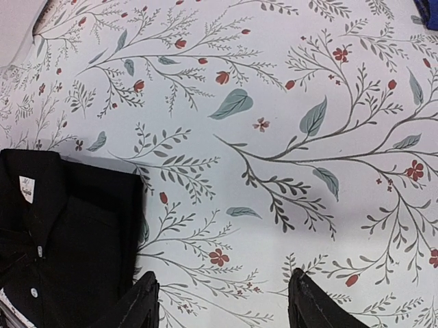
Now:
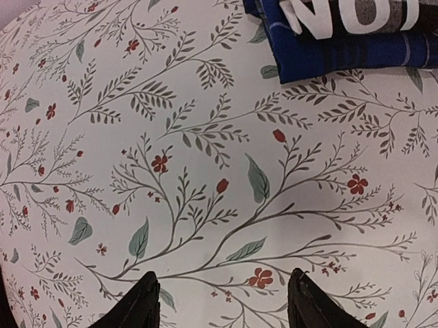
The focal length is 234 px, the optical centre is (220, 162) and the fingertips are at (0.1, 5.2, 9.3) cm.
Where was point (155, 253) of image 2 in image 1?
[329, 131]
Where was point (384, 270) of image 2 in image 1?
out of view
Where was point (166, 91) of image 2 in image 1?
[342, 6]
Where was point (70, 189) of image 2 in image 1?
[227, 61]
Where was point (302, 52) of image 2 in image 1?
out of view
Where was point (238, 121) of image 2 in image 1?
[400, 44]
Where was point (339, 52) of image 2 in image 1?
out of view
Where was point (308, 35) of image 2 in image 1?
out of view
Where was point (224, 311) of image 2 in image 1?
[384, 201]
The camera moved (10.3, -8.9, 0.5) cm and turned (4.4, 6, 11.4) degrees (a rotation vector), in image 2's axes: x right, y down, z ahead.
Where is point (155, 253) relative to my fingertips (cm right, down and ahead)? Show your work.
In image 1: (329, 131)
Lens distortion: too large to triangulate
Depth by eye: about 15.6 cm
Right of the camera: about -4.7 cm
Down from the camera: about 6.5 cm
From the fingertips = (right, down, depth) - fingertips = (-4.7, 6.5, 15.6) - (0.1, 5.2, 9.3) = (-4.8, 1.3, 6.3) cm
If I closed now, would that point be between the fingertips? no
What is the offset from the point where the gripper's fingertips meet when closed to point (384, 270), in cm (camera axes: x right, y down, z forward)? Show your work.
In image 1: out of view, so can't triangulate
Depth by eye: about 12.7 cm
Right of the camera: about 11.8 cm
Down from the camera: about 7.8 cm
From the fingertips = (right, down, depth) - fingertips = (11.8, 7.8, 12.7) - (0.1, 5.2, 9.3) = (11.7, 2.6, 3.4) cm
If I closed now, would that point be between the fingertips? no
